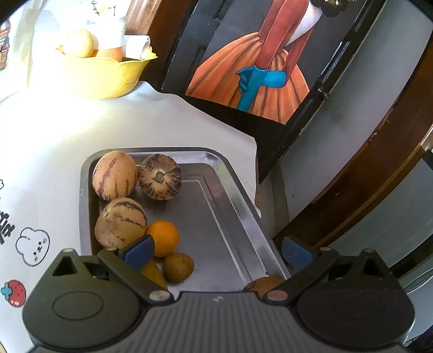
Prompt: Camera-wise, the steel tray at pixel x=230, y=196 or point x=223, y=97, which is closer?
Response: steel tray at pixel x=230, y=196

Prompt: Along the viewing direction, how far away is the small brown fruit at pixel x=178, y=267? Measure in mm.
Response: 163

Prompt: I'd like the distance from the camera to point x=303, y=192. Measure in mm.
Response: 1170

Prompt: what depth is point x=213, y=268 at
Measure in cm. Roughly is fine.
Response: 20

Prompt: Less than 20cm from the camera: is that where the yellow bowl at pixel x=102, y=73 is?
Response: No.

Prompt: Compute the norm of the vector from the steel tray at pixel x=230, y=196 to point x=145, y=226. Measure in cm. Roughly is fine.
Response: 13

